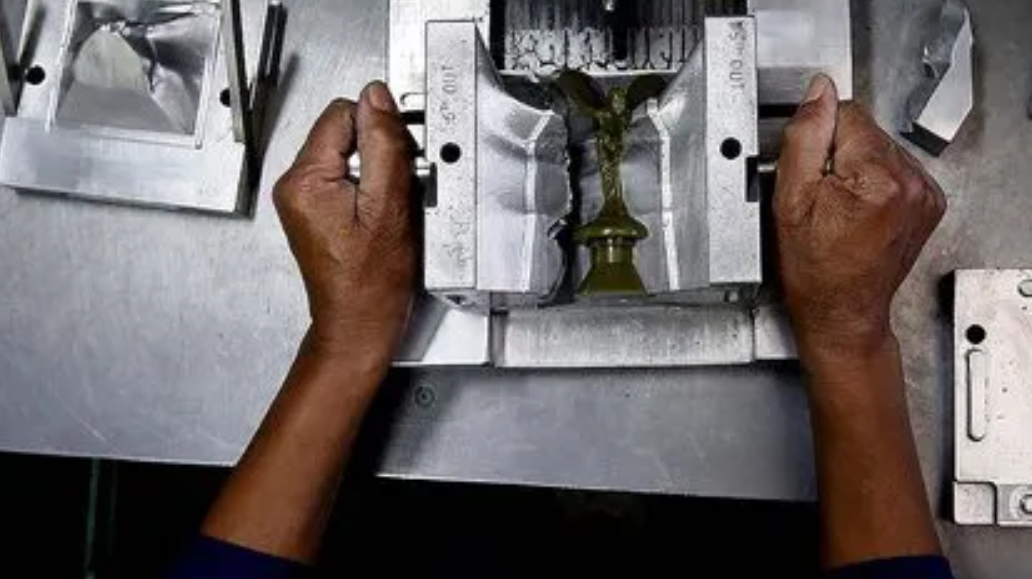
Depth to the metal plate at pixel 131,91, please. 158.4 centimeters
